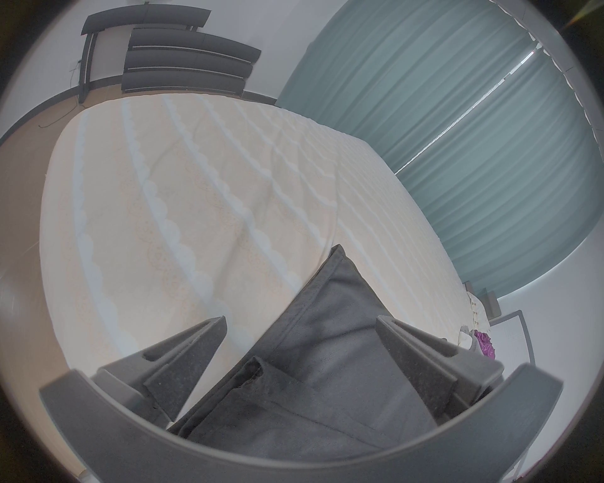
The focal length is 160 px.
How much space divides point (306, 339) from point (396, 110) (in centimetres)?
173.9

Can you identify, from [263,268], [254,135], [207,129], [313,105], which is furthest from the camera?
[313,105]

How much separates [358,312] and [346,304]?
0.075ft

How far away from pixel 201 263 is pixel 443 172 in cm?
166.4

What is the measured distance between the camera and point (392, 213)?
0.483 metres

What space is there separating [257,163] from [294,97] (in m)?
2.096

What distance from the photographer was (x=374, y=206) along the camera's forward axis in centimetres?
41.3

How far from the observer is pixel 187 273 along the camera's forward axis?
11.7cm

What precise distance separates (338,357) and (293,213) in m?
0.186

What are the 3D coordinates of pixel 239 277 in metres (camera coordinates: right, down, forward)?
(-0.057, 0.033, 0.143)

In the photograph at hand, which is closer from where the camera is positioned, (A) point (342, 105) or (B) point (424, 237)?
(B) point (424, 237)

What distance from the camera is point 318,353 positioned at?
0.141m

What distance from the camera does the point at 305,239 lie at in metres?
0.212

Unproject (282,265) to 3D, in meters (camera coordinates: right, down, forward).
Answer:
(-0.021, 0.026, 0.175)

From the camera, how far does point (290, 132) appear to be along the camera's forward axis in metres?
0.363

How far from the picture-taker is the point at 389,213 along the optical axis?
0.459 metres

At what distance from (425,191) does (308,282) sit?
1.550 m

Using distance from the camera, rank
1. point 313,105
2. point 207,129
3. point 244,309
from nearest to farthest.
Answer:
point 244,309 < point 207,129 < point 313,105

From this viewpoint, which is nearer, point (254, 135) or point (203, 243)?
point (203, 243)

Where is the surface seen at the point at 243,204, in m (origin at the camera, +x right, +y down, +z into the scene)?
(-0.068, -0.043, 0.182)

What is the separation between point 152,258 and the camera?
105mm

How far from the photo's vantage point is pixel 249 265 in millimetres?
154

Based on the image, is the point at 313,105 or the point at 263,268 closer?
the point at 263,268
